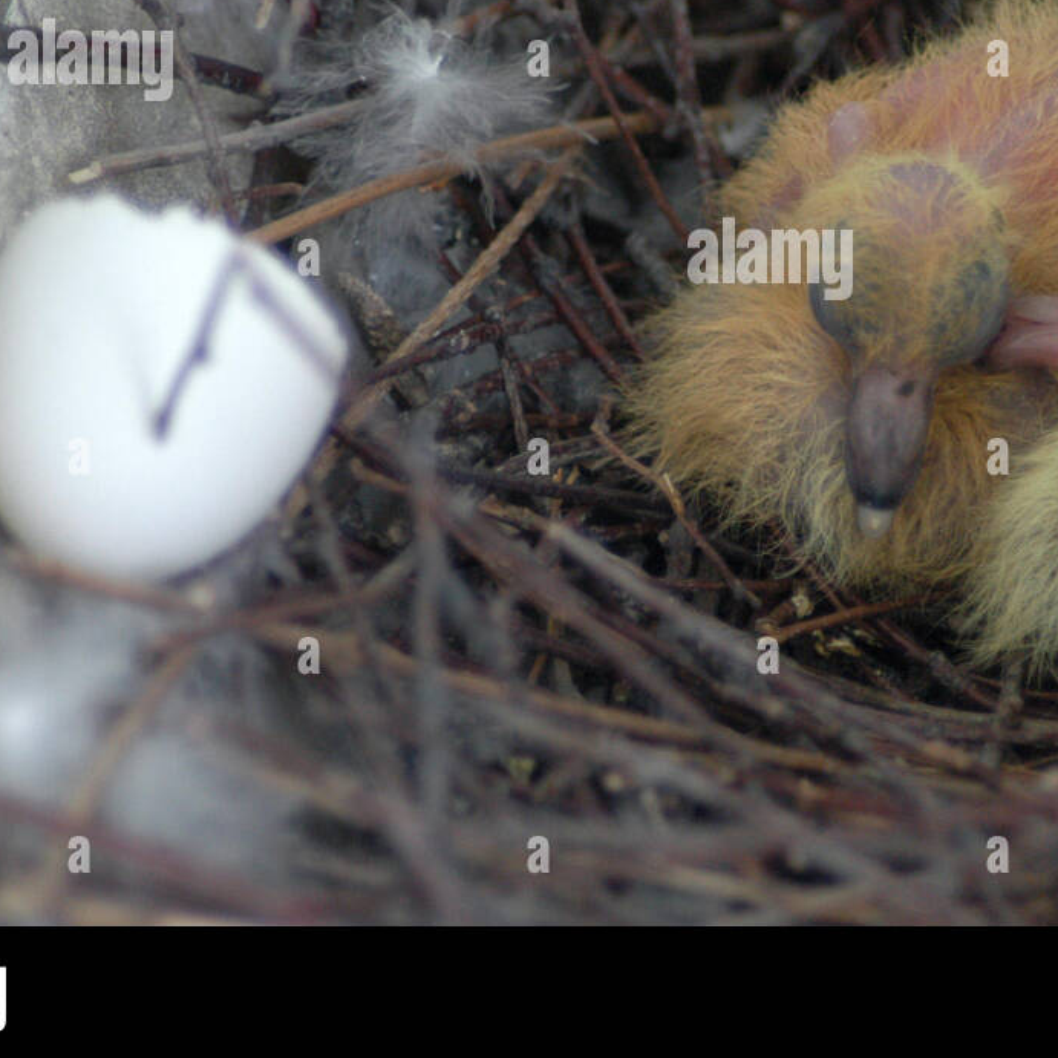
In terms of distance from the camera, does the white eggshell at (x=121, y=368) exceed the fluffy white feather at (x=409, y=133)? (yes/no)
no
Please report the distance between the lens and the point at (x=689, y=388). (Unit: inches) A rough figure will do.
8 in
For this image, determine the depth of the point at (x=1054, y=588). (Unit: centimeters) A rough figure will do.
18 cm
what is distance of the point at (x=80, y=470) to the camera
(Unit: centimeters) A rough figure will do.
15 cm
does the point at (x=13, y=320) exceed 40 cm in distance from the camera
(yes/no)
no
